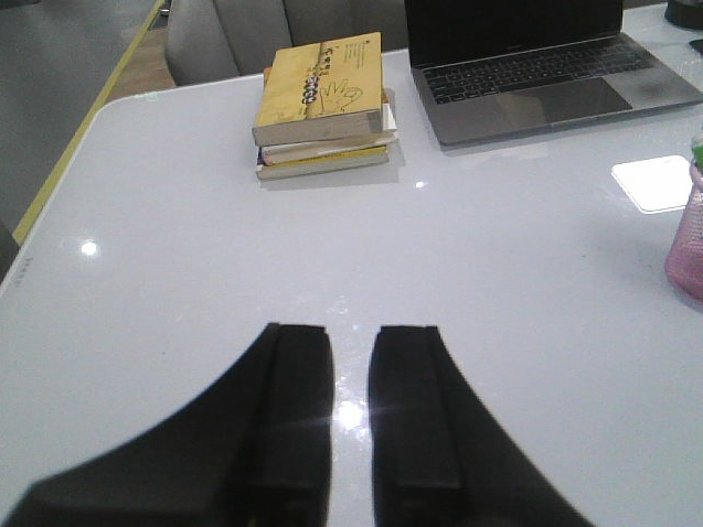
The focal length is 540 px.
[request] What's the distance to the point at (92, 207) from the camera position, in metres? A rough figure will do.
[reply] The point at (92, 207) appears at a camera distance of 0.64 m.
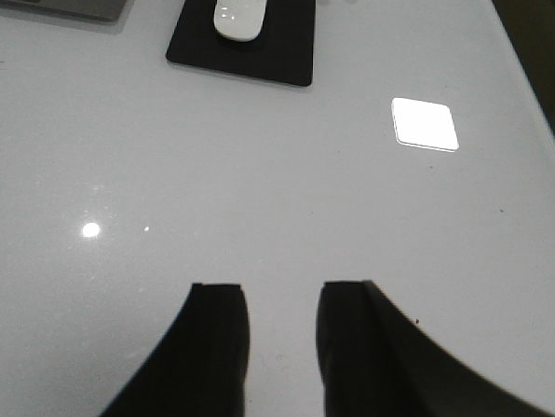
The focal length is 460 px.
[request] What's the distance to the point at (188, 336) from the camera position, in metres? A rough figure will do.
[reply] The point at (188, 336) appears at a camera distance of 0.09 m.
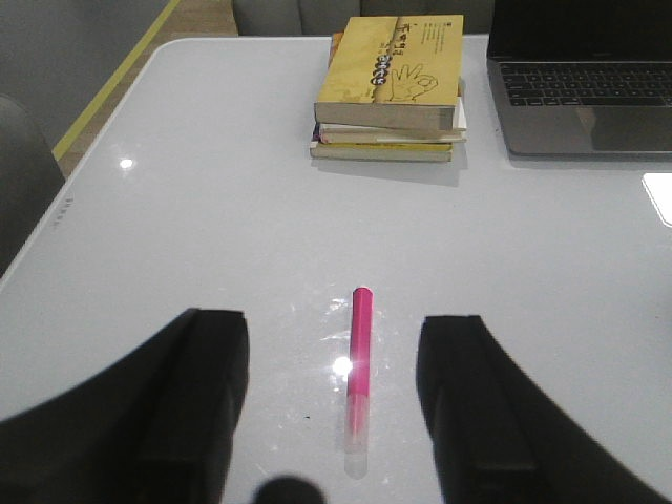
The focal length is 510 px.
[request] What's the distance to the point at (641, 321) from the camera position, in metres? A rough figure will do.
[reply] The point at (641, 321) appears at a camera distance of 0.41 m.
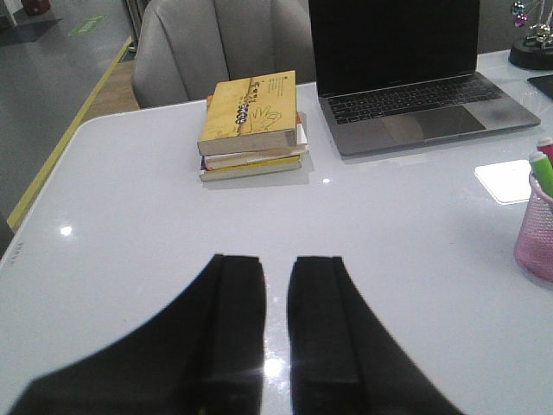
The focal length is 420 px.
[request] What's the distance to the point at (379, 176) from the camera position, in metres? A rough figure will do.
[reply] The point at (379, 176) appears at a camera distance of 0.59 m.
